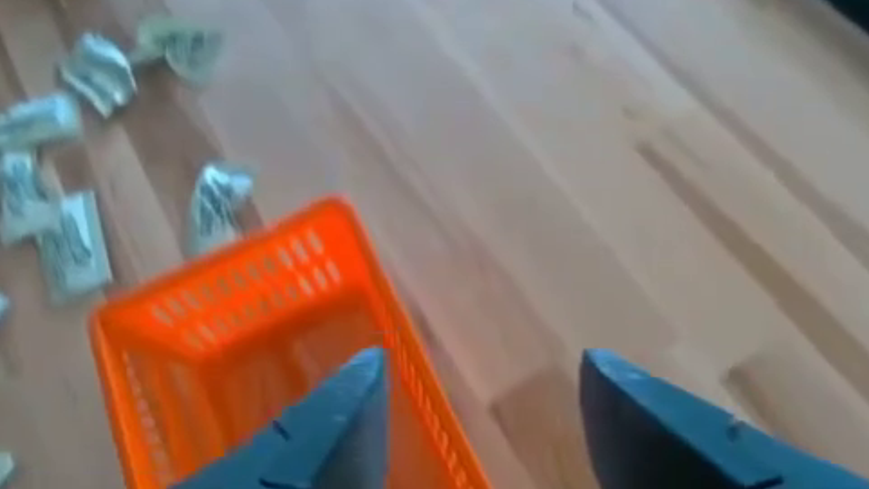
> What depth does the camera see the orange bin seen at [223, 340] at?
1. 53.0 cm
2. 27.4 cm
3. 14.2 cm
2
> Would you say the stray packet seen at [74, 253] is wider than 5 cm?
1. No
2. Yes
1
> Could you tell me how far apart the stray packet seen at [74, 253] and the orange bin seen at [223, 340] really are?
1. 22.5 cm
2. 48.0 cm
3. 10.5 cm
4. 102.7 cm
3
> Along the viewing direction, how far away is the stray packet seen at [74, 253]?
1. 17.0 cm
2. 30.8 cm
2
